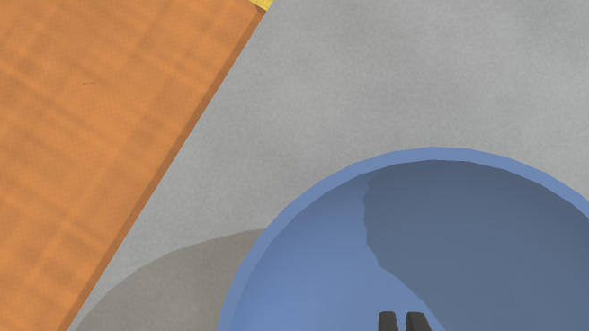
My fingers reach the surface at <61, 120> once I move 3.4 inches to the left, 0.7 inches up and 2.6 inches forward.
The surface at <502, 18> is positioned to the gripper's right.
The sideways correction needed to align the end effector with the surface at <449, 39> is 0.8 inches to the right.
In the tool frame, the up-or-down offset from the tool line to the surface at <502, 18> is 1.8 inches up.
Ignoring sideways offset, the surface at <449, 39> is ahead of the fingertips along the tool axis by 3.0 inches.
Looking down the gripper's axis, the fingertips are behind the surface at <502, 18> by 3.2 inches.
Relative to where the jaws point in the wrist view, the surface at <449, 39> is 1.6 inches up.
